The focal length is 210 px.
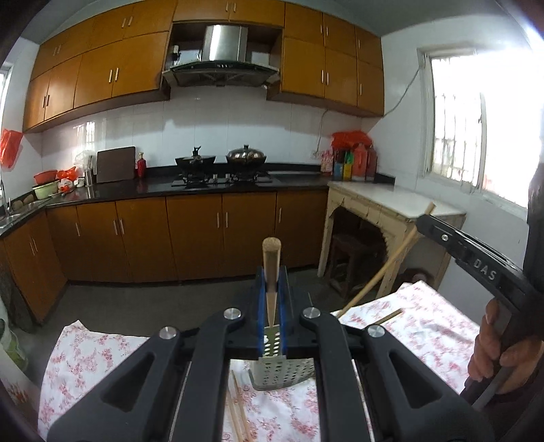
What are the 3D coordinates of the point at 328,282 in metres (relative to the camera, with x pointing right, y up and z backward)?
(0.468, -0.497, -1.617)

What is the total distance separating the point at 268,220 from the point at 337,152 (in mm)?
1082

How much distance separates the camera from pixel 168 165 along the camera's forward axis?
5.433 feet

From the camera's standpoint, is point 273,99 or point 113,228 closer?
point 113,228

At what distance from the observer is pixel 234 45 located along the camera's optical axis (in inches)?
46.53

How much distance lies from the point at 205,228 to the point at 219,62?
3.889 ft

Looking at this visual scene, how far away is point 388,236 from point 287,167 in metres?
1.284

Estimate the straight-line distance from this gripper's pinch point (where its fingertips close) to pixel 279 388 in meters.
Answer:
0.350

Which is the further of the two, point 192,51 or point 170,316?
point 192,51

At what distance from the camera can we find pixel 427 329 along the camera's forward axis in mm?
424

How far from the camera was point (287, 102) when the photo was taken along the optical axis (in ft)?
5.738

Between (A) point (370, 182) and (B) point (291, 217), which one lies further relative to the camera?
(A) point (370, 182)

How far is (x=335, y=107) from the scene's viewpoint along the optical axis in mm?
1768

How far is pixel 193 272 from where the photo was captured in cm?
149.1

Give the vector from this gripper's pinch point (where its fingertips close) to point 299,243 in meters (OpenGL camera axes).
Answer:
(0.224, -0.137, -1.545)

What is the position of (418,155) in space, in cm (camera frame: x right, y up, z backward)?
(128.1, 57.6, -142.4)

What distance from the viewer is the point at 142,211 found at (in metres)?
1.207

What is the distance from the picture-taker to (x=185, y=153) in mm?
1674

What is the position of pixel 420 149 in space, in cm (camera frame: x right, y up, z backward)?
(129.2, 63.2, -139.1)

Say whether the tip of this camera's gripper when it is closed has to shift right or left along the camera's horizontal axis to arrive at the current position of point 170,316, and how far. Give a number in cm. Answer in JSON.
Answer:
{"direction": "left", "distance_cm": 66.9}

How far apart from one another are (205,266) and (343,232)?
42.93 inches

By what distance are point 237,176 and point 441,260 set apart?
5.789 feet

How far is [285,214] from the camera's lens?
5.039ft

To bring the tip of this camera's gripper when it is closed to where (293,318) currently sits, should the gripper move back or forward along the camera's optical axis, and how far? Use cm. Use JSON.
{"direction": "back", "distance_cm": 5.3}

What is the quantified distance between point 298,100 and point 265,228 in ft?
3.894
